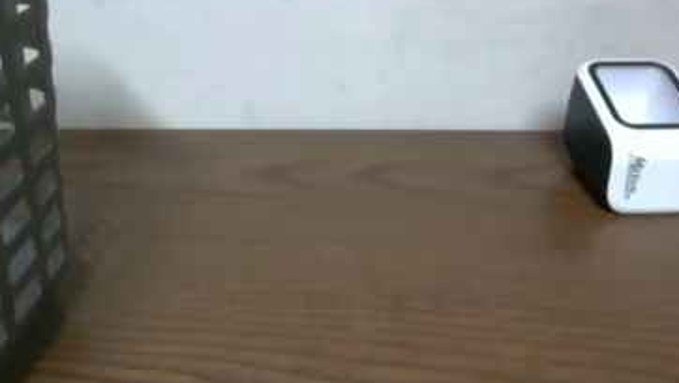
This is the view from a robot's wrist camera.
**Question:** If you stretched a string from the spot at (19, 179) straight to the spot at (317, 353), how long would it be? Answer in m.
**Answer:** About 0.182 m apart.

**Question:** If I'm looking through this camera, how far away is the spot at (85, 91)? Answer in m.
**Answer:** Around 0.590 m.

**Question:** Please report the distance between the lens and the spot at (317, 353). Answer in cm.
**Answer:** That's 34.3 cm.

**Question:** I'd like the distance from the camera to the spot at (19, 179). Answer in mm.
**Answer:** Around 279 mm.

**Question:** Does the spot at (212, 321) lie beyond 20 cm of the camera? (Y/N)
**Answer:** Y

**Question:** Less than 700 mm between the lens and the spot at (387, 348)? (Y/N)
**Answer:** Y

